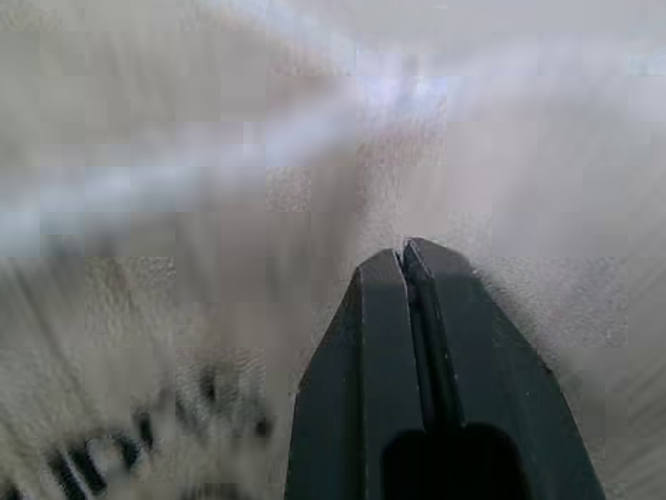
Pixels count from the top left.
* **point 492,358 depth:** 2.6 inches
* **point 108,376 depth:** 3.6 inches
* **point 202,400 depth:** 3.6 inches
* **point 193,324 depth:** 3.8 inches
* **point 644,331 depth:** 3.1 inches
